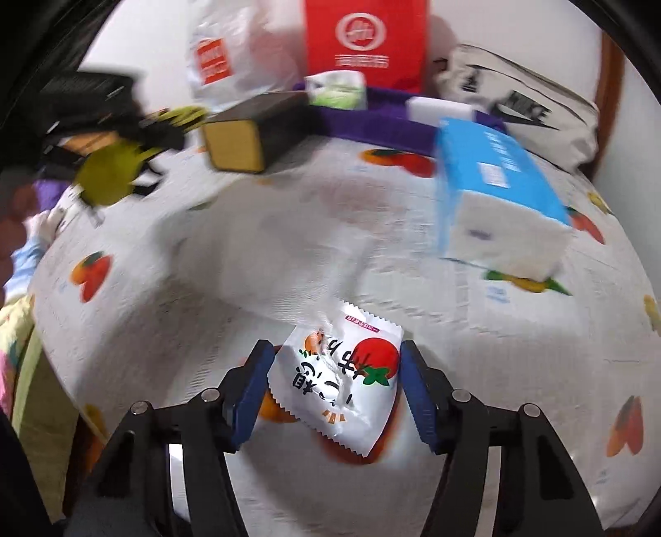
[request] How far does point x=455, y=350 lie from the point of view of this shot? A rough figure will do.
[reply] approx. 12 centimetres
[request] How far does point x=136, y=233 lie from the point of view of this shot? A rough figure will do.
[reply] approx. 19 centimetres
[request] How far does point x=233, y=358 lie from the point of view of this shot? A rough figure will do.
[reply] approx. 12 centimetres
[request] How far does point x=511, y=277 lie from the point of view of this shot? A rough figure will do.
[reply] approx. 15 centimetres
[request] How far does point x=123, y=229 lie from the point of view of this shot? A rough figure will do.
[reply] approx. 19 centimetres
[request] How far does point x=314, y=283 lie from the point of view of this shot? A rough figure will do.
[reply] approx. 15 centimetres
